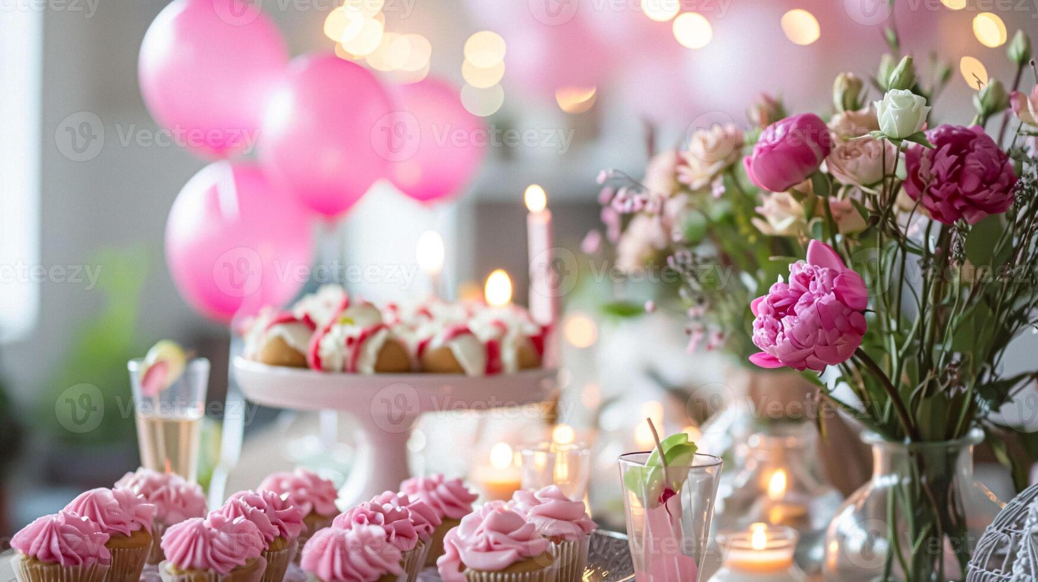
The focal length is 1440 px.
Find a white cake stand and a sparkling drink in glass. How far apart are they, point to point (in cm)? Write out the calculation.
White cake stand: at (386, 410), depth ~ 132.9 cm
Sparkling drink in glass: at (171, 419), depth ~ 133.5 cm
Gap across the image ~ 19.9 cm
Depth gap = 133.5 - 132.9 = 0.6 cm
Straight-line distance = sqrt(gap across the image**2 + depth gap**2) = sqrt(19.9**2 + 0.6**2) = 19.9 cm
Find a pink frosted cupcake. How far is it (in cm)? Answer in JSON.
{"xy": [165, 501], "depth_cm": 118.1}
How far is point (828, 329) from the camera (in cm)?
94.9
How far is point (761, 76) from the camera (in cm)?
153.5
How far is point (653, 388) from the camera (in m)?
1.711
